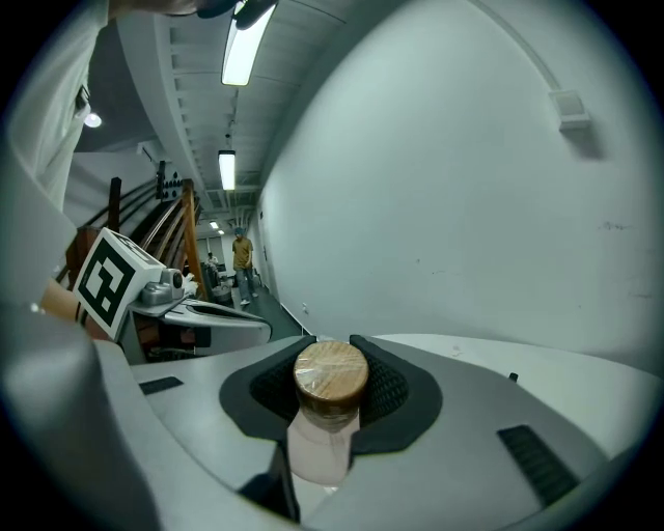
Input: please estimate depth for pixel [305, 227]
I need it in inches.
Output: 51.3
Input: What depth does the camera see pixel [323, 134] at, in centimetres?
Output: 85.5
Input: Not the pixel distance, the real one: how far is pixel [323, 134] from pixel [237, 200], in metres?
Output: 3.736
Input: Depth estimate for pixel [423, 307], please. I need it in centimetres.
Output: 52.2
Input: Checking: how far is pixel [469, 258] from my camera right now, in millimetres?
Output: 370
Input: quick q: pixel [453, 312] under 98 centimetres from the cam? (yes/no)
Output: yes
